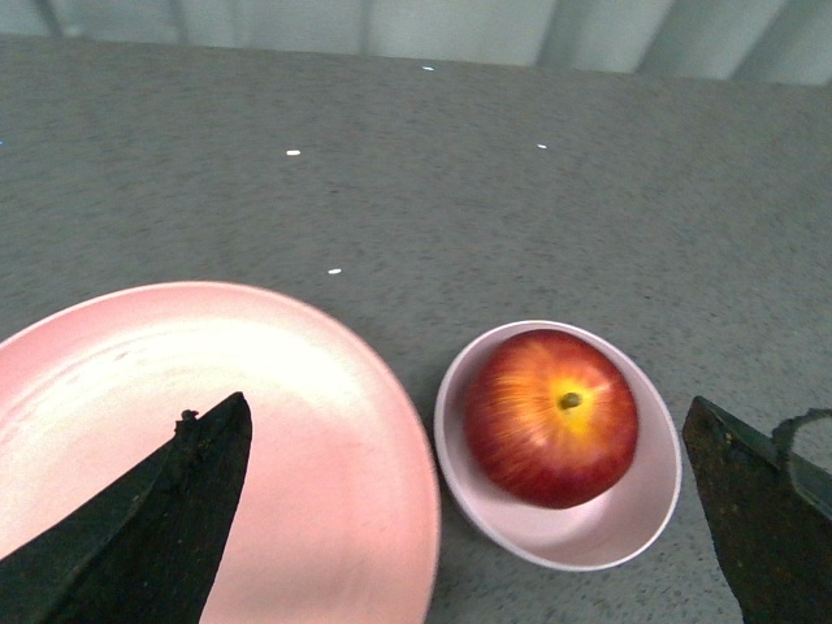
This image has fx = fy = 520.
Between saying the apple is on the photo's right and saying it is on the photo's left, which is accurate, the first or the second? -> the first
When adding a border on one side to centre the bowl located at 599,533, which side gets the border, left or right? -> right
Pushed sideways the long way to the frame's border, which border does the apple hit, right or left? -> left
